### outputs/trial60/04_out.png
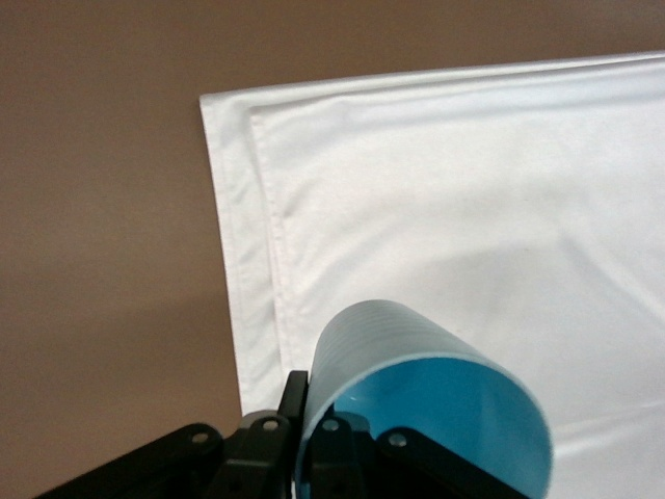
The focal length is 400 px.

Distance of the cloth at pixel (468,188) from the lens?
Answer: 37.9 centimetres
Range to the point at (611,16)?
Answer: 37.4 centimetres
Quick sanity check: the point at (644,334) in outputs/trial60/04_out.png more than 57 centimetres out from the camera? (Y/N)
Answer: N
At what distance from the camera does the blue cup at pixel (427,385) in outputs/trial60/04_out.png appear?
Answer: 19.6 centimetres
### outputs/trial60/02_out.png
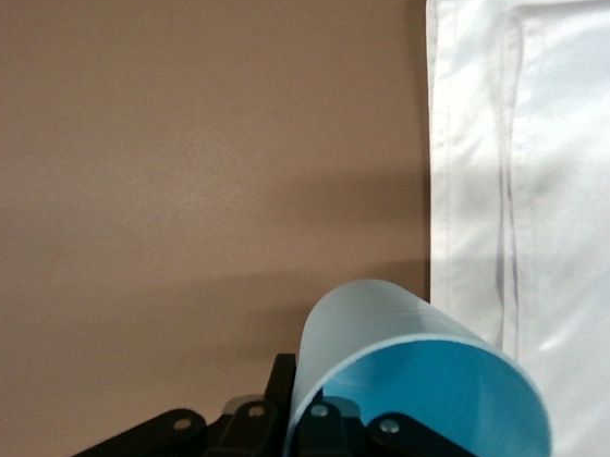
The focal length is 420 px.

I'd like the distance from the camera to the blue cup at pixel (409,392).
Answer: 19.4 centimetres
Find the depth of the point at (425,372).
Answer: 19.2 centimetres
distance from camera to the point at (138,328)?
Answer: 25.1 centimetres
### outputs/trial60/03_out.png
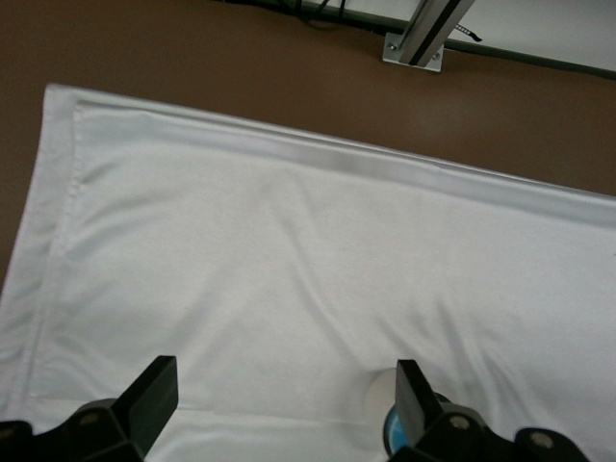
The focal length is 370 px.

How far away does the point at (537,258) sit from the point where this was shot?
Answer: 48.7 centimetres
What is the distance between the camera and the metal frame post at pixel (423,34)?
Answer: 42.8 centimetres
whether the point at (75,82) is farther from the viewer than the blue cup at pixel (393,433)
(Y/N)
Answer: Y
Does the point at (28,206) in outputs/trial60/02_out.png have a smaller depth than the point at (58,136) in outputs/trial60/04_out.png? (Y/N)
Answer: Y
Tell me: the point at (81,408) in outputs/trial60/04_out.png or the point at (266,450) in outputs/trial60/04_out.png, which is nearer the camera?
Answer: the point at (266,450) in outputs/trial60/04_out.png
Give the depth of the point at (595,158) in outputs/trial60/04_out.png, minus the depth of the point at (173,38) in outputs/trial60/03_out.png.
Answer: -9.2 centimetres
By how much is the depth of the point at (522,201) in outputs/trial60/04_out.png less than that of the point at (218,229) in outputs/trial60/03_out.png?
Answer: 7.6 centimetres
